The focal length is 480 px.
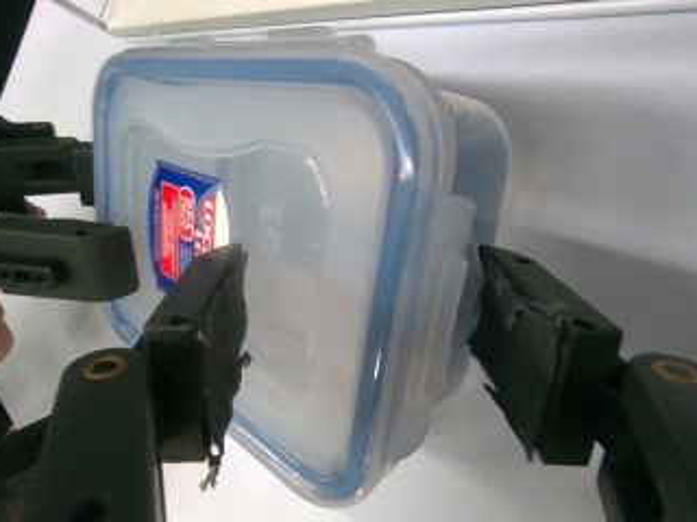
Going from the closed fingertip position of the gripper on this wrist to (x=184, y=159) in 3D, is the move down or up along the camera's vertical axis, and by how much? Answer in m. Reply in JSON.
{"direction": "up", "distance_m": 0.030}

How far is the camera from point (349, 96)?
0.240 feet

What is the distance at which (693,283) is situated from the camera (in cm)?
10.8

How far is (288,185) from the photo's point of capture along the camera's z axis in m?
0.085

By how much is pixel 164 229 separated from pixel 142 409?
0.074 metres

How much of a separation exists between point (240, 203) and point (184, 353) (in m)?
0.038

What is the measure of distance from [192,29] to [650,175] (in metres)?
0.223

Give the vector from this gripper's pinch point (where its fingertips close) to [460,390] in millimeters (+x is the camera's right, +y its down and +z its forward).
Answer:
(29, 27, 11)

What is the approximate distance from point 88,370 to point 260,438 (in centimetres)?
4.5

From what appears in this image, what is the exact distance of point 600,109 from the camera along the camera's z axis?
0.126 meters

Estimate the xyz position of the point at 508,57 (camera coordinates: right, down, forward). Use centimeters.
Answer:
(4.7, -6.0, 14.3)

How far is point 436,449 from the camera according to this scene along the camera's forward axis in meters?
0.132

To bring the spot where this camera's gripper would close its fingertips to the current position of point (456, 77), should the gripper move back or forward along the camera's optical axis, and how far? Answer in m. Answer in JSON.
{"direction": "forward", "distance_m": 0.039}

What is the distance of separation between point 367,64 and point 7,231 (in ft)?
0.364

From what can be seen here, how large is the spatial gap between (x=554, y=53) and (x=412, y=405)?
0.356 feet

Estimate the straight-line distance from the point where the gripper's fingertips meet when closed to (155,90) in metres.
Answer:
0.069

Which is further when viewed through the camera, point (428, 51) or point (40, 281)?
point (428, 51)

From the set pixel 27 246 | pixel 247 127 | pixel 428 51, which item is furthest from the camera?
pixel 428 51

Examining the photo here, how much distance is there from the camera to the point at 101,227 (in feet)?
0.423

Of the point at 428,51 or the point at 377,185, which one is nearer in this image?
the point at 377,185

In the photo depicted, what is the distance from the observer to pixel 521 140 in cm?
13.6

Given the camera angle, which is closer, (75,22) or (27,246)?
(27,246)

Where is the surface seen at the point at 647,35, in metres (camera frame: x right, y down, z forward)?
(0.074, -0.056, 0.123)

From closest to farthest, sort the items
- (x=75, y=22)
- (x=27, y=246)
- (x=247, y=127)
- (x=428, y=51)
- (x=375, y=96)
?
(x=375, y=96) < (x=247, y=127) < (x=27, y=246) < (x=428, y=51) < (x=75, y=22)

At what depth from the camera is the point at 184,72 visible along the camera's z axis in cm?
10.3

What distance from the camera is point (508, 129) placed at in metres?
0.139

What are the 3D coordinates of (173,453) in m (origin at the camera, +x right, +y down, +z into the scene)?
(-0.026, 0.029, 0.069)
